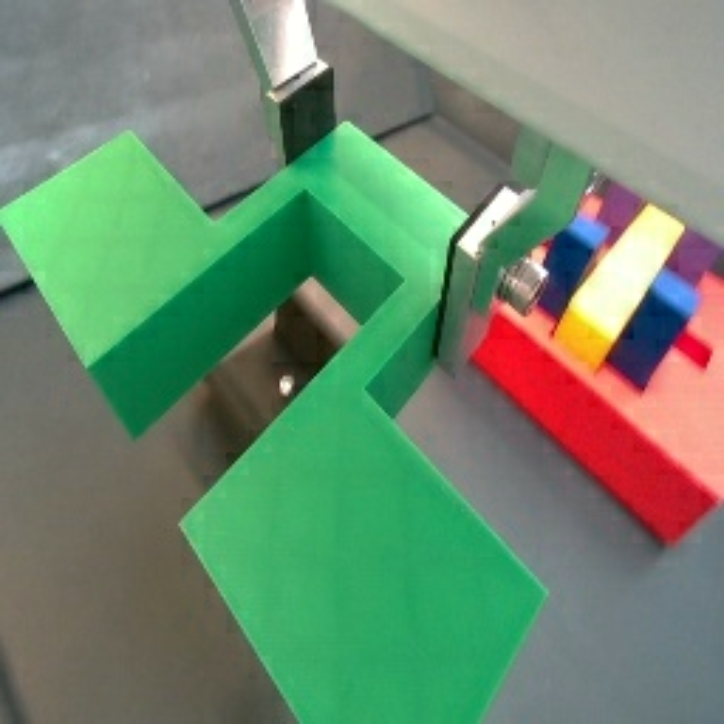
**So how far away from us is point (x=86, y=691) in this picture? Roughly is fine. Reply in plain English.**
Close to 9 inches.

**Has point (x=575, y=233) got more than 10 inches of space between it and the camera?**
yes

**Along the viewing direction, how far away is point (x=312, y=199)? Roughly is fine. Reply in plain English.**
Around 6 inches.

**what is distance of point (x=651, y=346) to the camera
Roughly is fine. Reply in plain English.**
Roughly 12 inches.

